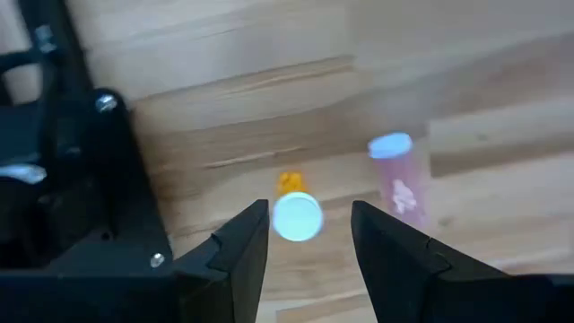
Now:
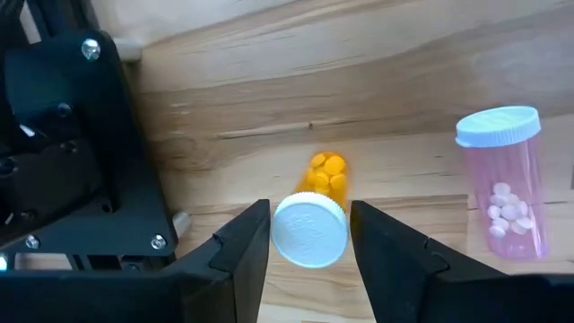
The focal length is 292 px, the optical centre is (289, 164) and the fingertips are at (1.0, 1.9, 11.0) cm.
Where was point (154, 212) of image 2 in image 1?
[152, 234]
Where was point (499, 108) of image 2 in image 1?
[389, 135]
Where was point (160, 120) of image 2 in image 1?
[154, 157]
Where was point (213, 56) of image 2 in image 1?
[199, 106]
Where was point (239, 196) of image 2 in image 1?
[223, 213]
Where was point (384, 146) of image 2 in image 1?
[326, 164]
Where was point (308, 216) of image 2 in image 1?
[301, 207]
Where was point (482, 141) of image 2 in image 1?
[385, 154]
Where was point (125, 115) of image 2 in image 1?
[134, 154]
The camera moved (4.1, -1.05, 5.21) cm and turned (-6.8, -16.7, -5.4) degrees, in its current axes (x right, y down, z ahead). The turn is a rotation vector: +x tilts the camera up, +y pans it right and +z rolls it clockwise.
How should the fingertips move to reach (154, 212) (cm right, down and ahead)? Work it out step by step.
Same point in image 1: (152, 234)
Lens distortion: small
Corrected for the turn = (152, 234) rotated by (6.8, 16.7, 5.4) degrees = (243, 186)
Shift in x = 243 - 154 = 89 px
Pixels from centre = 243 - 289 = -46 px
Depth = (focal length * move right - pixels from centre * move ahead) / shift = (292 * 4.1 - (-46) * 5.21) / 89 = (1197.2 - (-239.66)) / 89 = 1436.86 / 89 = 16.1 cm
Right of the camera = (x - centre x) * depth / focal length = (154 - 289) * 16.1 / 292 = -7.4 cm
Down from the camera = (y - centre y) * depth / focal length = (212 - 164) * 16.1 / 292 = 2.6 cm
From the fingertips = (right, down, depth) - fingertips = (-7.4, 2.6, 16.1) - (1.0, 1.9, 11.0) = (-8.4, 0.7, 5.1) cm
Between the fingers? no
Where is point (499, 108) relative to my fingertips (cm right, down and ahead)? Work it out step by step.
Same point in image 1: (389, 135)
Lens distortion: small
Corrected for the turn = (389, 135) rotated by (6.8, 16.7, 5.4) degrees = (506, 107)
Shift in x = 506 - 499 = 7 px, too small to triangulate
Depth by eye ≈ 12.2 cm
Right of the camera = (x - centre x) * depth / focal length = (499 - 289) * 12.2 / 292 = 8.8 cm
Down from the camera = (y - centre y) * depth / focal length = (108 - 164) * 12.2 / 292 = -2.3 cm
From the fingertips = (right, down, depth) - fingertips = (8.8, -2.3, 12.2) - (1.0, 1.9, 11.0) = (7.8, -4.2, 1.2) cm
Between the fingers? no
